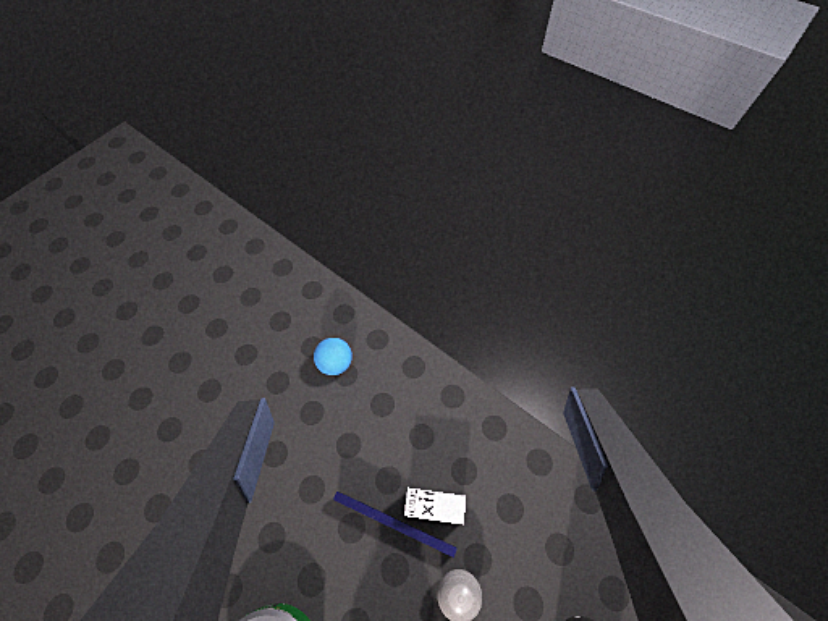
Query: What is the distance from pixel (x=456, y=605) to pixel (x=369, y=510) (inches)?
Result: 4.3
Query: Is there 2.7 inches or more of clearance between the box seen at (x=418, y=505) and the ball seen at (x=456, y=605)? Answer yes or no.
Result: No
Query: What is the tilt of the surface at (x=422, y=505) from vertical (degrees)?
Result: 90
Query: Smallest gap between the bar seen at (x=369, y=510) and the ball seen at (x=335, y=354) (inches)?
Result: 4.8
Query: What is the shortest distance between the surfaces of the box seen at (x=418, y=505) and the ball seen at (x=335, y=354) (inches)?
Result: 5.7
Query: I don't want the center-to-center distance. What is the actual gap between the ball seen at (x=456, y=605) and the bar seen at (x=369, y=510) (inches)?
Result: 0.4
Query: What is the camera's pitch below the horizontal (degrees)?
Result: 63
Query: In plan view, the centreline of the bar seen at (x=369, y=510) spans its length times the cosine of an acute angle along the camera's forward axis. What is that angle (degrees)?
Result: 63
